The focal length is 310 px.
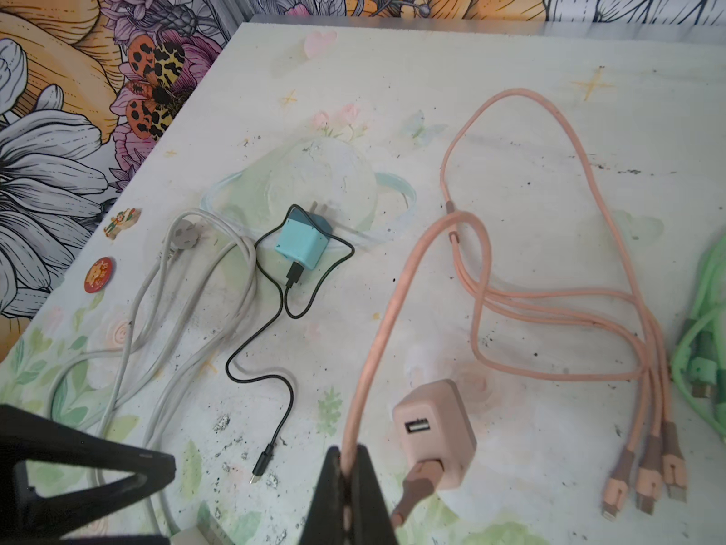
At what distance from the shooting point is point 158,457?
5.65 inches

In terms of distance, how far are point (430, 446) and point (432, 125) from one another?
0.284m

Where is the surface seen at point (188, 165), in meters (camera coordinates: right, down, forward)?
(-0.246, -0.139, 0.423)

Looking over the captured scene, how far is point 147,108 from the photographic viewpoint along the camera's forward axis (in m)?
0.496

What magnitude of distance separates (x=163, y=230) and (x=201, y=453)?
0.268m

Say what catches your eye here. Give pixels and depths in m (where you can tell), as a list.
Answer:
- pink cable (397, 305)
- pink charger (436, 432): 0.146 m

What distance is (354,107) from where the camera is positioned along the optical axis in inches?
14.46

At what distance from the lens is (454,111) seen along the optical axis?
1.056 ft

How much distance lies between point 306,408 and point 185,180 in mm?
341

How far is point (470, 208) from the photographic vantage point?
276 millimetres

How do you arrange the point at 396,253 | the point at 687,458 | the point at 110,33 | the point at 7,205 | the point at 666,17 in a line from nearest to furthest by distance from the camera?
the point at 687,458 < the point at 396,253 < the point at 666,17 < the point at 7,205 < the point at 110,33

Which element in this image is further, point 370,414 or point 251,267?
point 251,267

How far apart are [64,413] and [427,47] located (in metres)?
0.575

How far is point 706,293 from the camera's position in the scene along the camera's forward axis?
0.675 feet

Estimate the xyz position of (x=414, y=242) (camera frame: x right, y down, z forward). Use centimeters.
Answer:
(4.5, -2.4, 27.9)

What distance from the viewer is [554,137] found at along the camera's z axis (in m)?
0.279

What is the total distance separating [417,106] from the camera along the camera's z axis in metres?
0.339

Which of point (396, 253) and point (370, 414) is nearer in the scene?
point (370, 414)
